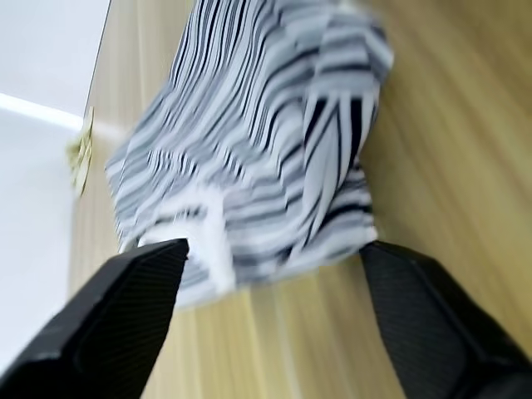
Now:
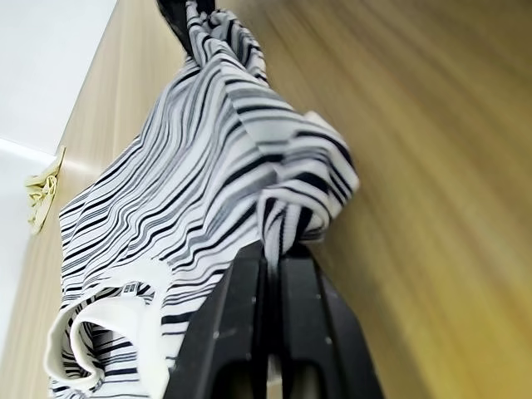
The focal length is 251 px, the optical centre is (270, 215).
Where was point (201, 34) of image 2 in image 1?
out of view
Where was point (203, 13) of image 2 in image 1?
out of view
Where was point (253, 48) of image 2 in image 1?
out of view
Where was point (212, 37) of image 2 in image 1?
out of view
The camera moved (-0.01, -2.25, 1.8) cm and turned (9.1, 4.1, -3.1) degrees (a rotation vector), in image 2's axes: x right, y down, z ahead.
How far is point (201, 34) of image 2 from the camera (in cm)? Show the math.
Same point in image 1: out of view, so can't triangulate
Estimated depth ≈ 16.4 cm
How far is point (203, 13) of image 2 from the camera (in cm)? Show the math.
Same point in image 1: out of view, so can't triangulate
Estimated depth ≈ 16.6 cm
